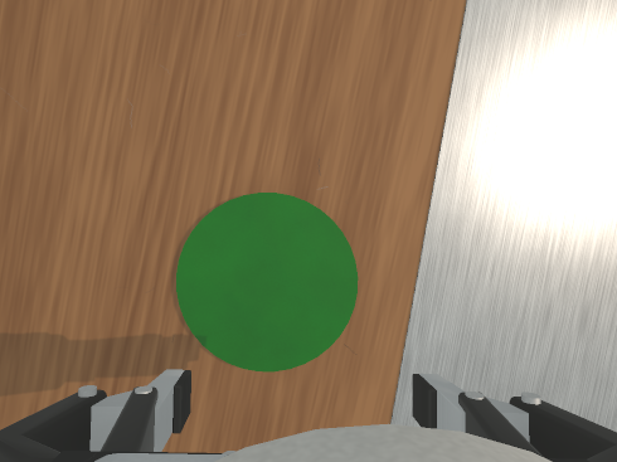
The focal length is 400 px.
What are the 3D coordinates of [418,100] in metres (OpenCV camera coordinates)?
(0.061, -0.073, 0.229)

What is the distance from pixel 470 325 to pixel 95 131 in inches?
9.55

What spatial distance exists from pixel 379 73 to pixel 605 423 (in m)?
0.244

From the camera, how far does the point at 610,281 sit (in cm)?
24.8

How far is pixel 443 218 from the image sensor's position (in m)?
0.236

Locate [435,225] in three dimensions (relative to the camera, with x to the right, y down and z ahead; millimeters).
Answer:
(71, -3, 236)

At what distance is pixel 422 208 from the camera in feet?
0.773

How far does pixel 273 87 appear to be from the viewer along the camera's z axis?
222 mm

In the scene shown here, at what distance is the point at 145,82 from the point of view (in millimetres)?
215

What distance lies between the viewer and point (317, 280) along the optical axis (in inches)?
9.07

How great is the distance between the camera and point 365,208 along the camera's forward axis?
0.764ft

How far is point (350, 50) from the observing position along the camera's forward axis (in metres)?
0.223

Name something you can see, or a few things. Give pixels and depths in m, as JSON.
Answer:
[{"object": "coaster", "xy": [267, 282], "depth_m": 0.228}]

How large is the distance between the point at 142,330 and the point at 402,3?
23.7cm
